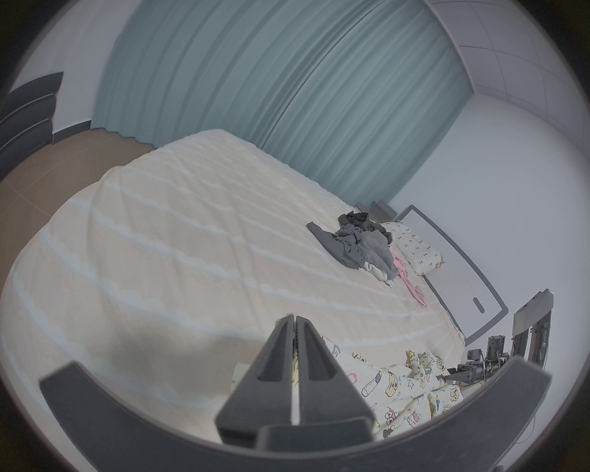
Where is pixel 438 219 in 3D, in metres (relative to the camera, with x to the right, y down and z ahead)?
(1.494, -0.169, 1.292)

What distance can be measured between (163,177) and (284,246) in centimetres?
30.3

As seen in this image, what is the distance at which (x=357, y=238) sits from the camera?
0.552 m

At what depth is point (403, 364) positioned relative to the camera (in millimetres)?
257

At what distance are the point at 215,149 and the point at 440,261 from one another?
184.3cm

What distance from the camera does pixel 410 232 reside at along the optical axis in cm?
143.7

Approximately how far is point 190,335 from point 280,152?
1433 mm

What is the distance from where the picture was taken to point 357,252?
45.8cm

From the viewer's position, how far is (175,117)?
90.1cm

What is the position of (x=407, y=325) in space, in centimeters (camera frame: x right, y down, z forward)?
(36.0, 28.5, 40.1)

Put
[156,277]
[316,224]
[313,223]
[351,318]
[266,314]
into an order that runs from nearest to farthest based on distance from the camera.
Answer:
1. [156,277]
2. [266,314]
3. [351,318]
4. [313,223]
5. [316,224]

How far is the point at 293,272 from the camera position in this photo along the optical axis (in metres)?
0.297

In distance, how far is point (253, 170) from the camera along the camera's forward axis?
1.946ft

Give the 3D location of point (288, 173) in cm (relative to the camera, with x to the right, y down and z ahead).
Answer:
(-3.3, -37.5, 90.9)

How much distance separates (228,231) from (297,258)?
15.1cm

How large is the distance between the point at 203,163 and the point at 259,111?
987mm

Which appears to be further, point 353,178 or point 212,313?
point 353,178

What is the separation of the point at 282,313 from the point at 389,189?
2125 mm

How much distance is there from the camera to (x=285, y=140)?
48.51 inches

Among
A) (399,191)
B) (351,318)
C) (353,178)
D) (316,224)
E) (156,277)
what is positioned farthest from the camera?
(399,191)

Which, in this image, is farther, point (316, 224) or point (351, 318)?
point (316, 224)

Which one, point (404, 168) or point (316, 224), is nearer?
point (316, 224)

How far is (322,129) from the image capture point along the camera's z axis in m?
1.215
